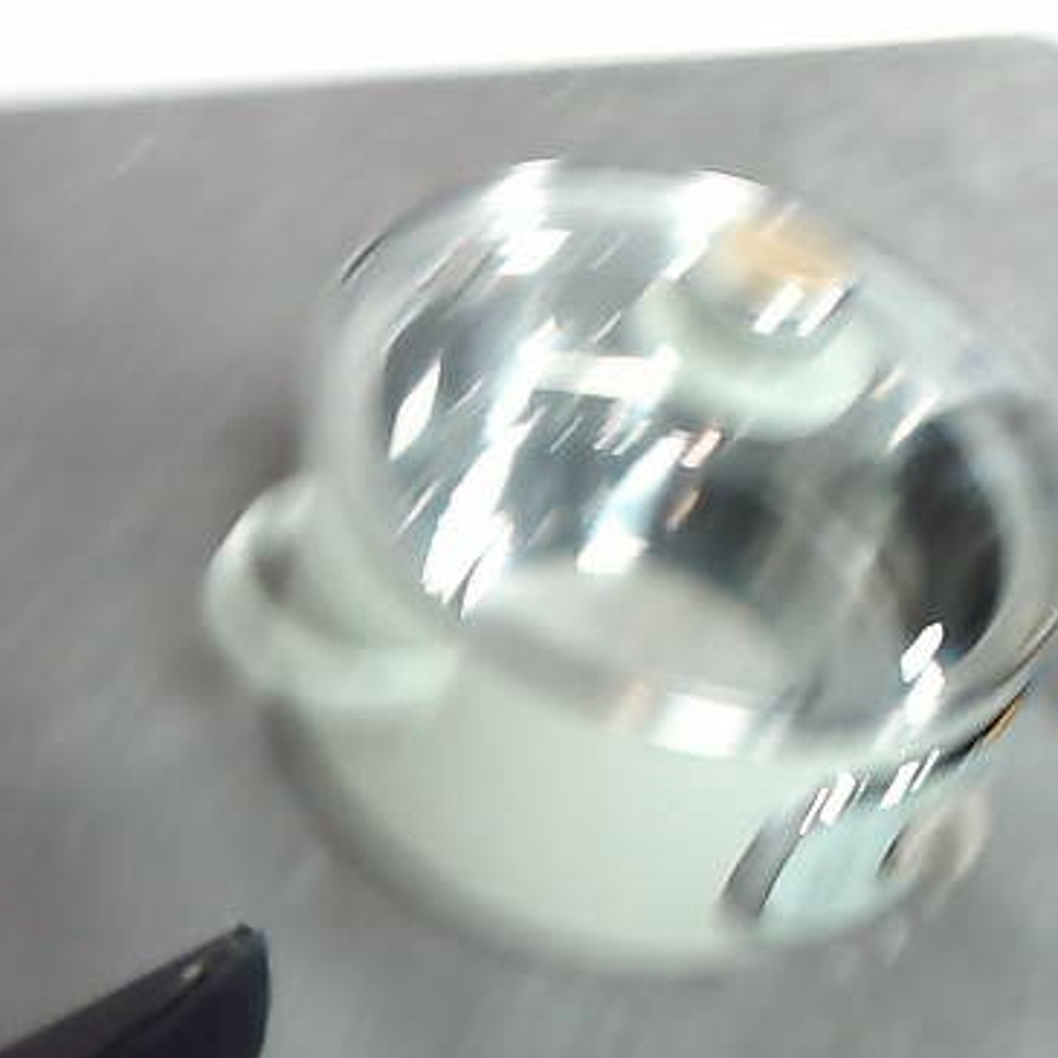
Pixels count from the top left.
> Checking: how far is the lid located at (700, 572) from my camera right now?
About 524 millimeters
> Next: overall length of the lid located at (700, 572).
About 232 millimeters
